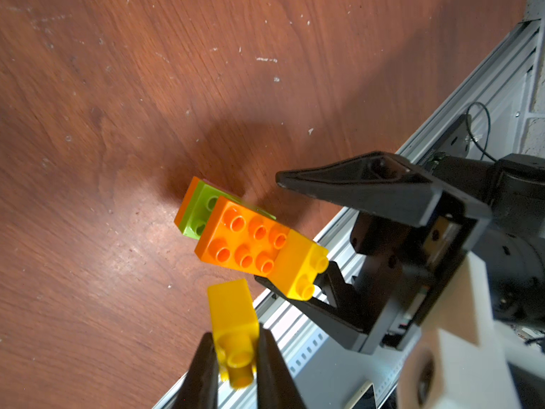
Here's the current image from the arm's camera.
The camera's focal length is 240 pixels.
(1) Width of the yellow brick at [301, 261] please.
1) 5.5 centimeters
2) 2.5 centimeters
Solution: 2
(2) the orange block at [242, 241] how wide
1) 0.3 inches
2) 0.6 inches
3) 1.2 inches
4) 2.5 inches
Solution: 3
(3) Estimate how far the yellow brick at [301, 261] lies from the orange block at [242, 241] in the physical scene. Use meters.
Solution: 0.036 meters
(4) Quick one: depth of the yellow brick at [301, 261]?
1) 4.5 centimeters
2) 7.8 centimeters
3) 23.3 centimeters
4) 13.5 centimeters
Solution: 4
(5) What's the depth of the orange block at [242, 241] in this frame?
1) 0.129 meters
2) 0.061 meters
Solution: 1
